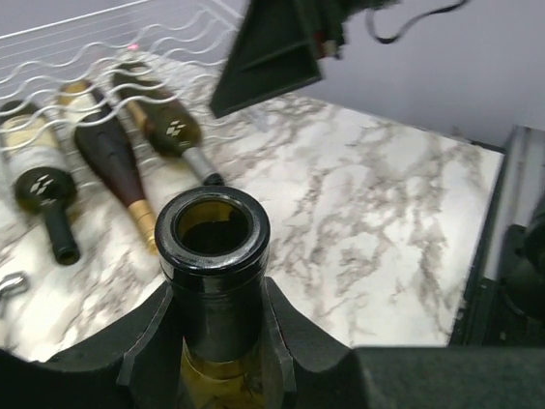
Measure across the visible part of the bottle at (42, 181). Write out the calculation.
Physical size ~ 6.4 cm
Edges: (14, 193), (68, 172)
Size in pixels = sqrt((68 - 14)**2 + (193 - 172)**2) = 58 px
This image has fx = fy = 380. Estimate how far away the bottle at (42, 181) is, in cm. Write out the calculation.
Distance from the camera = focal length * physical size / size in pixels = 380 * 6.4 / 58 = 41.9 cm
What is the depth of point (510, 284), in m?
0.38
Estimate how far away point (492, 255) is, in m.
0.43
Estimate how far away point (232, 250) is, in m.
0.10
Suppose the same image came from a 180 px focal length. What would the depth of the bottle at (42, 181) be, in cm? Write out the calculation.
Distance from the camera = focal length * physical size / size in pixels = 180 * 6.4 / 58 = 19.9 cm
